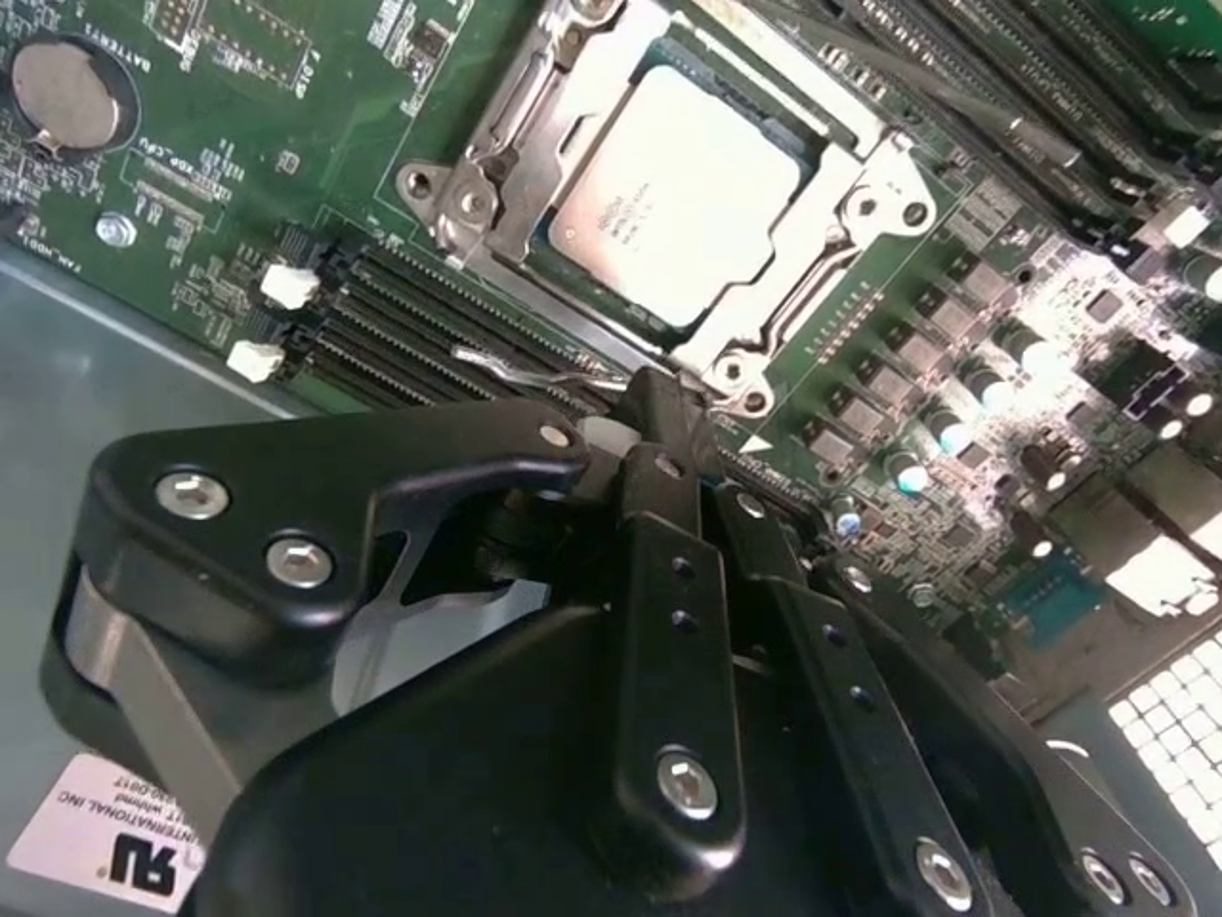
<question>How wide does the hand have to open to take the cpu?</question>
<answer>Roughly 1.7 inches</answer>
